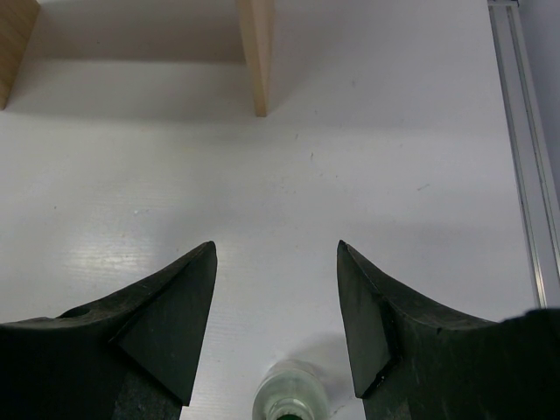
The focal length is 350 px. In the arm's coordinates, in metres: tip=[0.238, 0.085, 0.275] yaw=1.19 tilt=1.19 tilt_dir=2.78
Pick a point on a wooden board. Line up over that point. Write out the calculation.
Wooden board: pixel (251, 30)
Spot straight below the gripper: (294, 295)
Gap right in the picture ≈ -0.039 m
Gap up in the picture ≈ 0.245 m
Picture right, in the arm's axes = (cos(yaw), sin(yaw)) = (cos(1.19), sin(1.19)) = (0.372, 0.928)
Picture up, in the arm's axes = (-sin(yaw), cos(yaw)) = (-0.928, 0.372)
Move = gap right * picture right + gap up * picture up = -0.039 * (0.372, 0.928) + 0.245 * (-0.928, 0.372) = (-0.242, 0.055) m
Target = tip + move = (0.238, 0.085) + (-0.242, 0.055) = (-0.004, 0.140) m
Distance to move = sqrt((-0.242)^2 + 0.055^2) = 0.248 m
Lined up before the move (within 0.02 m)? 0.248 >= 0.02, so no
